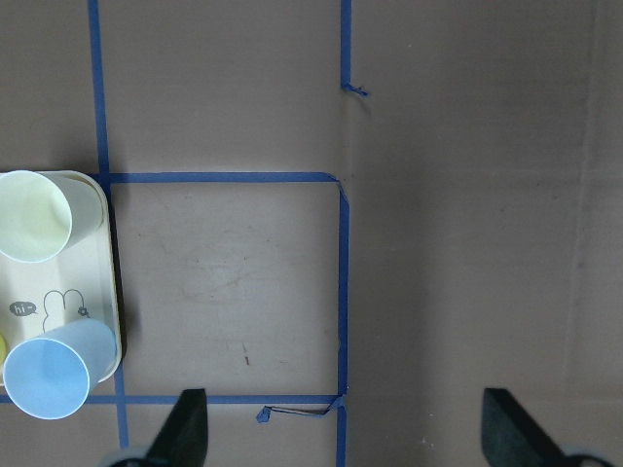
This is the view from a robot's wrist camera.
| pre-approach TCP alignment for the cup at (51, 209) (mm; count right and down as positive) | -281, -50 |
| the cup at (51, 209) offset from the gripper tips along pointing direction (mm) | 302 |
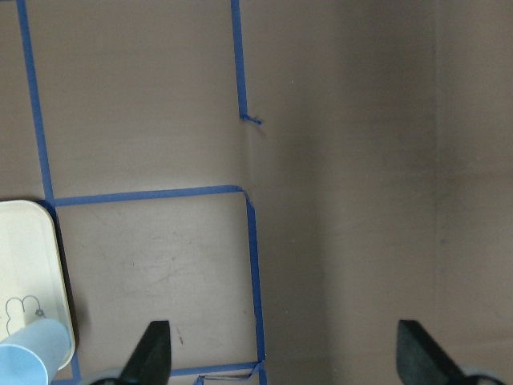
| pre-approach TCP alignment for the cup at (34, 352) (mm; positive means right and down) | -250, 135 |
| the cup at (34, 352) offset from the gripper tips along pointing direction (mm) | 214 |
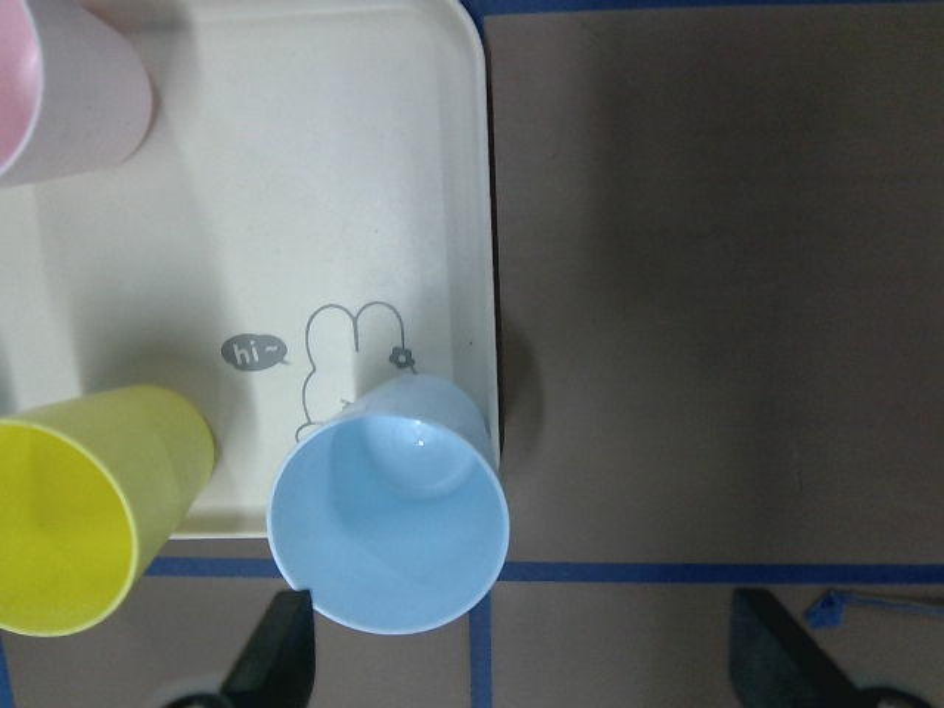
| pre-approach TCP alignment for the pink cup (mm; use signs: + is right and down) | -135, -136 |
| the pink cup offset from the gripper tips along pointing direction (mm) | 62 |
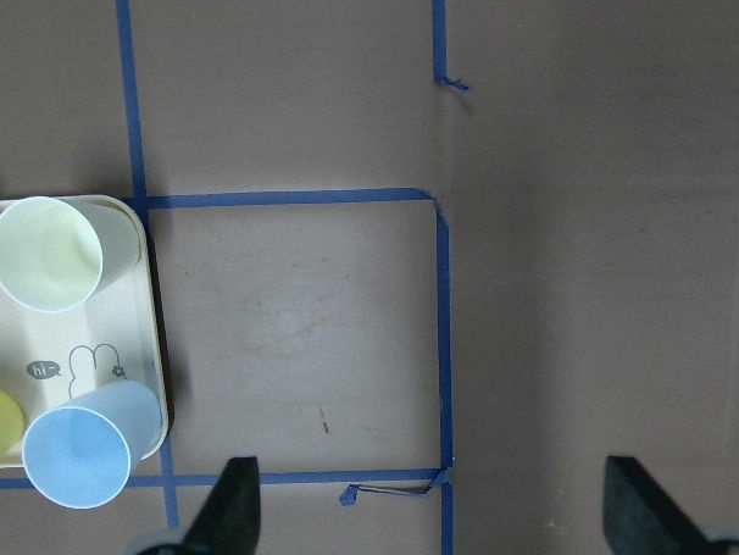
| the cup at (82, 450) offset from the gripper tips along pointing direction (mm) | 271 |
